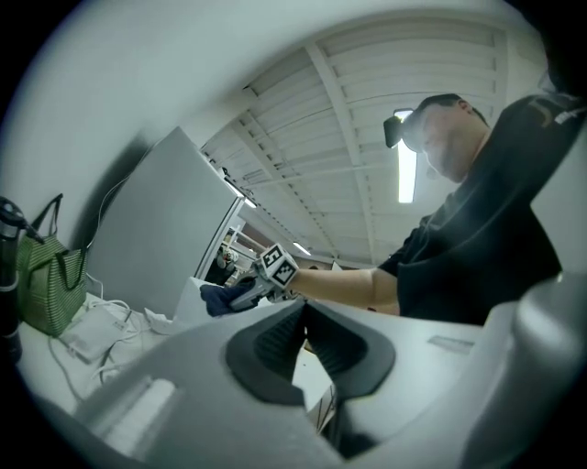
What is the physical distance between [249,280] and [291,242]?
423.1cm

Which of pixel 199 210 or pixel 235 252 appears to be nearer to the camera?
pixel 199 210

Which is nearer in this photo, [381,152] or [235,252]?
[381,152]

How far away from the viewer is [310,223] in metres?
3.732

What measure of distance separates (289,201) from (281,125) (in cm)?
156.3

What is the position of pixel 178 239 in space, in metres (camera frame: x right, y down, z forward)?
(-0.549, 0.028, 0.523)

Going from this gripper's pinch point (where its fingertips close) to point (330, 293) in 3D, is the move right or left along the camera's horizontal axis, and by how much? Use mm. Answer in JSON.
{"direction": "right", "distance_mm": 75}

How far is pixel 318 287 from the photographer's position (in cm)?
34.0

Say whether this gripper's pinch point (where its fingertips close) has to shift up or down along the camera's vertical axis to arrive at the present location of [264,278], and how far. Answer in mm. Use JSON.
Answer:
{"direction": "down", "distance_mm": 51}

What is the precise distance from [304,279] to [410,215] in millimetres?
2912

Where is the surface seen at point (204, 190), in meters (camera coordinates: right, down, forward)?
(-0.463, -0.216, 0.600)

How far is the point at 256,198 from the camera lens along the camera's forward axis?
3.734 m

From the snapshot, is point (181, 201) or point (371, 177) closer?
point (181, 201)

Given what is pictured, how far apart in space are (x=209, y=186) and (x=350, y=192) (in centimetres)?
231.8

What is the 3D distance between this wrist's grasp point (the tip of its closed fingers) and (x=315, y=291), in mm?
253

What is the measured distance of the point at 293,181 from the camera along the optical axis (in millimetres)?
2672

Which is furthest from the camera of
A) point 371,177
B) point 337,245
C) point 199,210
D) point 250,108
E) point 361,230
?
point 337,245

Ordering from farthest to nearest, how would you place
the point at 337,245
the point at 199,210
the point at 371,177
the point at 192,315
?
the point at 337,245 → the point at 371,177 → the point at 199,210 → the point at 192,315

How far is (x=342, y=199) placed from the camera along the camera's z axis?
262.8 centimetres

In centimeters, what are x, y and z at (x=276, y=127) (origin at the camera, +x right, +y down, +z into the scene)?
(-30.7, -151.3, 169.3)

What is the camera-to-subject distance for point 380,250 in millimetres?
4042

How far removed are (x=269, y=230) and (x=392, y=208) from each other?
3517 mm

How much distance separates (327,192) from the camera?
2615 mm

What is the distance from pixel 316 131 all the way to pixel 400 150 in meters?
1.069

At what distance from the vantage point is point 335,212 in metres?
3.157

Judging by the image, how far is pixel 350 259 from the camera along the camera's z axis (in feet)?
15.354

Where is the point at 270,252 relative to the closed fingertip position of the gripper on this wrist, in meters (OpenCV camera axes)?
(-0.075, -0.008, 0.217)
